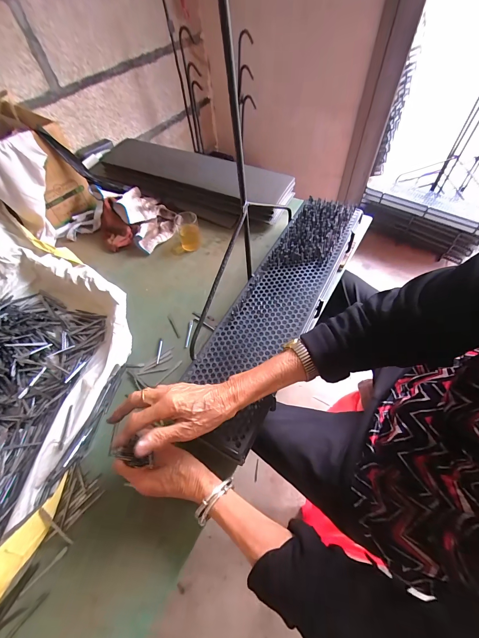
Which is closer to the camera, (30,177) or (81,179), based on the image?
(30,177)

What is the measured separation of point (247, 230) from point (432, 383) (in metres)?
0.373

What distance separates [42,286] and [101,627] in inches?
24.13

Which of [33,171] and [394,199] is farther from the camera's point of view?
[394,199]

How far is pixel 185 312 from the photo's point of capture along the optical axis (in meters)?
0.603

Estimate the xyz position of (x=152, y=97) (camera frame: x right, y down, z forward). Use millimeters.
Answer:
(-365, -924, 1127)

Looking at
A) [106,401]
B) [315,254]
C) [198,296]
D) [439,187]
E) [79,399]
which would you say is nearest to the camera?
[79,399]

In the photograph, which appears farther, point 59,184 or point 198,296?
point 59,184

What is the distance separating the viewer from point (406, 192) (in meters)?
1.491

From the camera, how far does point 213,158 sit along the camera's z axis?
2.577 feet

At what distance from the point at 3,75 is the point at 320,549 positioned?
127.9cm

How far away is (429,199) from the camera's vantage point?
4.664 feet

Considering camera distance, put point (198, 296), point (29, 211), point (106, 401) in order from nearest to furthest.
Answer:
point (106, 401)
point (198, 296)
point (29, 211)

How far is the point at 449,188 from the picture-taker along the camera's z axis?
1.372 m

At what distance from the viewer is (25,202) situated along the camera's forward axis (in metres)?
0.688

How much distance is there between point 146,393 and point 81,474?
205mm

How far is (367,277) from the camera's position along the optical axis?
146.4cm

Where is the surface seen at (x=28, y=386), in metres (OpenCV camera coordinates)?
(-0.394, 0.126, 0.505)

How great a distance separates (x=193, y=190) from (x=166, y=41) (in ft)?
2.198

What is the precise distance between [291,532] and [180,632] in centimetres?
74.0

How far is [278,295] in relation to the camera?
52.4 centimetres

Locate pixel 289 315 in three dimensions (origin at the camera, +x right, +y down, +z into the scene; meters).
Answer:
(0.091, -0.006, 0.495)

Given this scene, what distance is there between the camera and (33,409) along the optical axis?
0.476 meters
